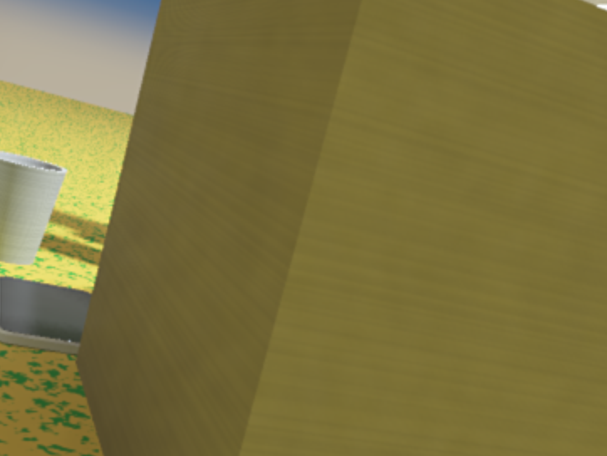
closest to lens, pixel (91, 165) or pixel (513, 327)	Pixel (513, 327)
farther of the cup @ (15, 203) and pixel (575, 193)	The cup @ (15, 203)
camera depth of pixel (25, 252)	75 cm
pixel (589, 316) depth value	28 cm
